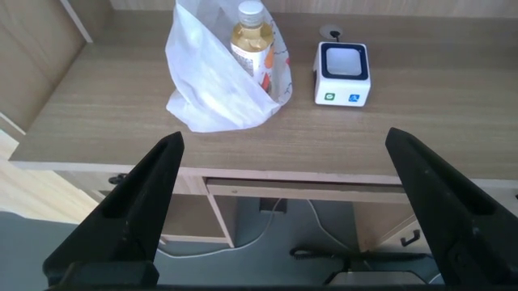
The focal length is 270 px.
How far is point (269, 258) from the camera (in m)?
1.060
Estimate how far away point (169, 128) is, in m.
0.496
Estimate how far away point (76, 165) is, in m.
0.458
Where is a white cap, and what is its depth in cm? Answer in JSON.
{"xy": [247, 13], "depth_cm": 38.9}
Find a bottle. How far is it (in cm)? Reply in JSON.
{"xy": [252, 33], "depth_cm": 41.1}
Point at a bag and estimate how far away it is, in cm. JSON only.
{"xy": [220, 102], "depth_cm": 44.3}
